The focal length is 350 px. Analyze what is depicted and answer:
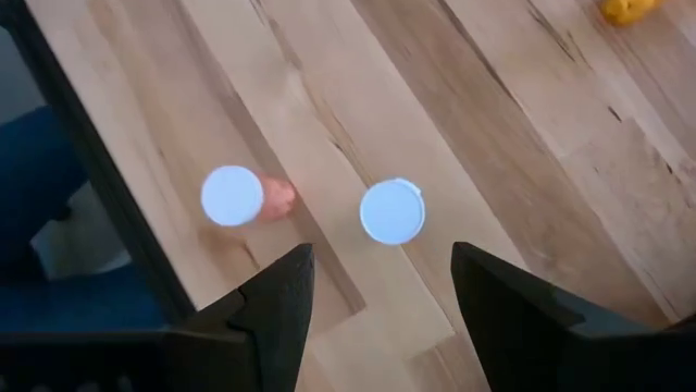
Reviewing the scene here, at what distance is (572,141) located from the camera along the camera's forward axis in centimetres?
19.3

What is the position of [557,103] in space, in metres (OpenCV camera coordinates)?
(0.112, -0.052, 0.194)

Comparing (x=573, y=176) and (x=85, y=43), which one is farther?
(x=85, y=43)

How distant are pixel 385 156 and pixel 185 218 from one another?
13.3 centimetres

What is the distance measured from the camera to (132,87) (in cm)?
23.0

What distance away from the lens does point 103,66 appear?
0.23 meters

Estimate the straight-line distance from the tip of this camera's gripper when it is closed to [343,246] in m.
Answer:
0.10

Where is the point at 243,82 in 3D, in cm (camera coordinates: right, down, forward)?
(-7.1, -7.3, 22.0)

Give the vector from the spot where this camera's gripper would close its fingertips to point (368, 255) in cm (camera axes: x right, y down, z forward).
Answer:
(-0.3, 1.6, 10.1)

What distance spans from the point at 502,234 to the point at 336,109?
0.397 feet

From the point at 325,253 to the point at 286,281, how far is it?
5.40 inches

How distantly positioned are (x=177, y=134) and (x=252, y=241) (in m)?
0.09

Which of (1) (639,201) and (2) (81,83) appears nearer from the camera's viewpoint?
(1) (639,201)

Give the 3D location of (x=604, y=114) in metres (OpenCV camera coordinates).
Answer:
(0.136, -0.045, 0.190)

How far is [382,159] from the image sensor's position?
0.683 ft

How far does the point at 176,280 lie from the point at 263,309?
190mm

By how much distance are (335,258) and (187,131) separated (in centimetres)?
12.5

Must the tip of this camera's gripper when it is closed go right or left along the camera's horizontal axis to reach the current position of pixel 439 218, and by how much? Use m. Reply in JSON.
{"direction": "right", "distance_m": 0.038}

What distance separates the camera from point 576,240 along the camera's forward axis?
0.633 ft

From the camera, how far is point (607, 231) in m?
0.19

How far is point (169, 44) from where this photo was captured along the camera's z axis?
22.7 cm

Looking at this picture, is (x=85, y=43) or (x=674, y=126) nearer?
(x=674, y=126)

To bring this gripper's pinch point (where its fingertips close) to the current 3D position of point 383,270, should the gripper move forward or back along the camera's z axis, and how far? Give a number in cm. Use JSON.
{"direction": "forward", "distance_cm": 10.0}

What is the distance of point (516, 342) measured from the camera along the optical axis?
7.1cm

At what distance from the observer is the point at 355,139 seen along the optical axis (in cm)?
21.1
